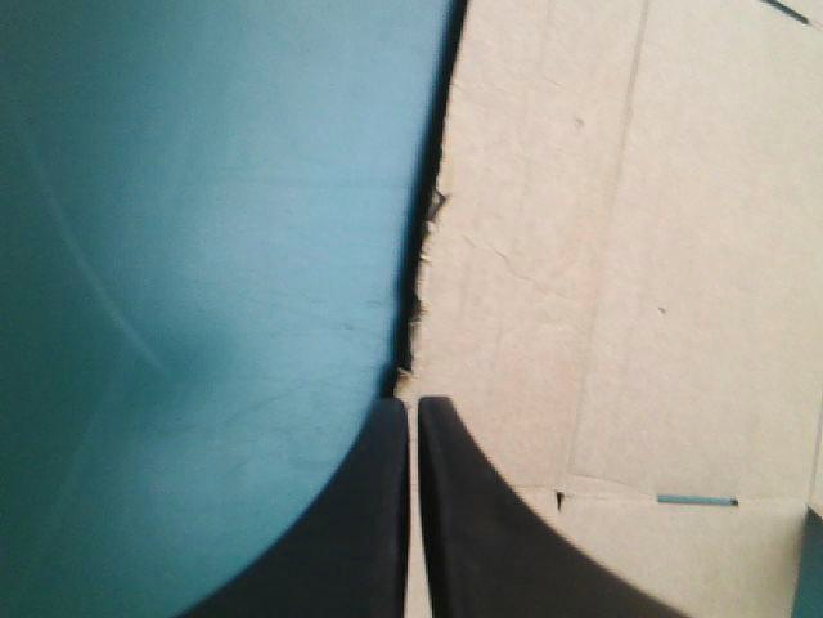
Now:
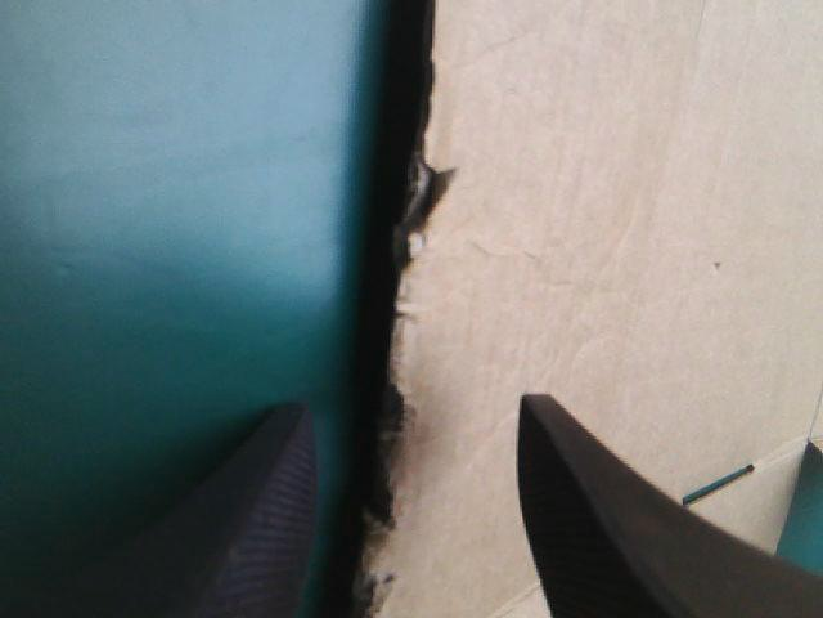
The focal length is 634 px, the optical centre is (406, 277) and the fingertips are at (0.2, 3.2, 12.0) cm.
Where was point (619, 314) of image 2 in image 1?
[573, 315]
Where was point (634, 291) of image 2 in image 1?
[586, 305]
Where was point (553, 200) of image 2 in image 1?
[515, 228]
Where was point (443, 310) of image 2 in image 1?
[446, 265]
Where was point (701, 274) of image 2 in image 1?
[647, 313]
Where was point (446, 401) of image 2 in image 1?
[447, 315]
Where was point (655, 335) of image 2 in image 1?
[609, 343]
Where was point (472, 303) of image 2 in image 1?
[463, 267]
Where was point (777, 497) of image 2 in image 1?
[777, 550]
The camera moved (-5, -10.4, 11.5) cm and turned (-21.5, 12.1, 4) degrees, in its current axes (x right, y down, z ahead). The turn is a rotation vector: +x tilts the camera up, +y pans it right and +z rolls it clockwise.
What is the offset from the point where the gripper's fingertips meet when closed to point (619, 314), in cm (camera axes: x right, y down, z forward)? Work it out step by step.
In image 1: (573, 315)
Lens distortion: small
Without the rotation = (573, 315) rotated by (21.5, -12.1, -4) degrees = (433, 65)
Parallax in y = 65 − 314 = -249 px
Pixels from centre = 65 − 277 = -212 px
Depth = (focal length × move down − pixels from centre × move ahead) / parallax = (634 × (-10.4) − (-212) × 11.5) / (-249) = (-6593.6 − (-2438)) / (-249) = -4155.6 / (-249) = 16.7 cm
Right of the camera = (x − centre x) × depth / focal length = (619 − 406) × 16.7 / 634 = 5.6 cm
Down from the camera = (y − centre y) × depth / focal length = (314 − 277) × 16.7 / 634 = 1.0 cm
From the fingertips = (right, down, depth) − fingertips = (5.6, 1.0, 16.7) − (0.2, 3.2, 12.0) = (5.4, -2.2, 4.7) cm
Between the fingers? no
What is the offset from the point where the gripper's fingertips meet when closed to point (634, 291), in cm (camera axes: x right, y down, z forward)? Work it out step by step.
In image 1: (586, 305)
Lens distortion: small
Without the rotation = (586, 305) rotated by (21.5, -12.1, -4) degrees = (445, 53)
Parallax in y = 53 − 291 = -238 px
Pixels from centre = 53 − 277 = -224 px
Depth = (focal length × move down − pixels from centre × move ahead) / parallax = (634 × (-10.4) − (-224) × 11.5) / (-238) = (-6593.6 − (-2576)) / (-238) = -4017.6 / (-238) = 16.9 cm
Right of the camera = (x − centre x) × depth / focal length = (634 − 406) × 16.9 / 634 = 6.1 cm
Down from the camera = (y − centre y) × depth / focal length = (291 − 277) × 16.9 / 634 = 0.4 cm
From the fingertips = (right, down, depth) − fingertips = (6.1, 0.4, 16.9) − (0.2, 3.2, 12.0) = (5.9, -2.8, 4.9) cm
Between the fingers? no
